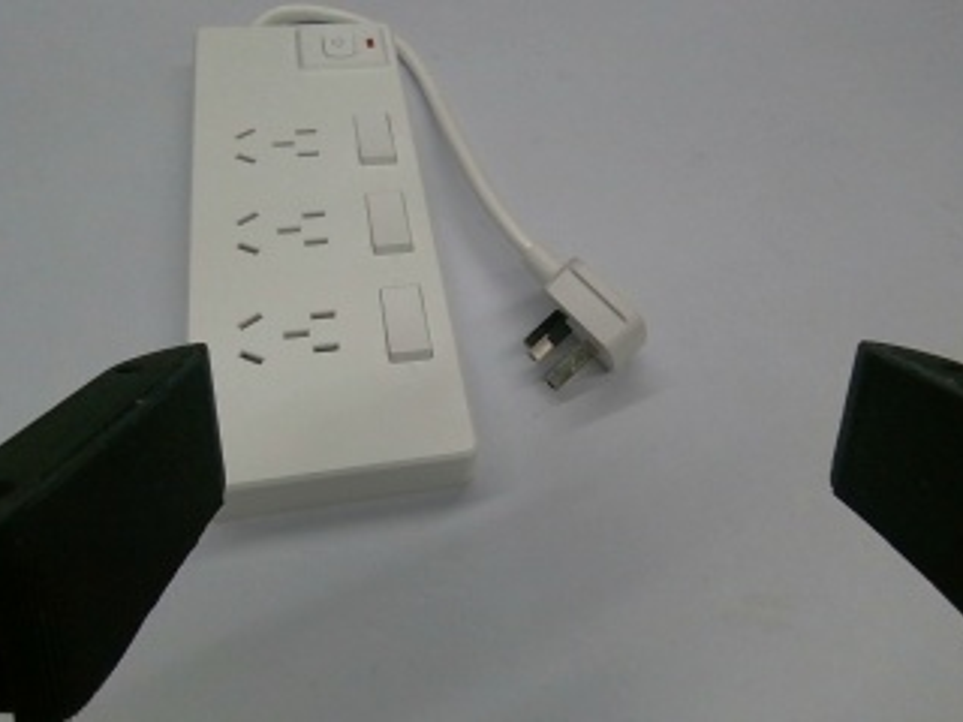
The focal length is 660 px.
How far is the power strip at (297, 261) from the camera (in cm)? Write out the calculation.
Physical span ~ 8.2 cm
Endpoints: (192, 283), (431, 234)
Span in the image = sqrt((431 - 192)**2 + (283 - 234)**2) = 244 px
Distance from the camera = focal length * physical span / span in the image = 660 * 8.2 / 244 = 22.2 cm
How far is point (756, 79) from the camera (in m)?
0.343
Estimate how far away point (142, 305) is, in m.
0.236
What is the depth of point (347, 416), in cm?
19.8
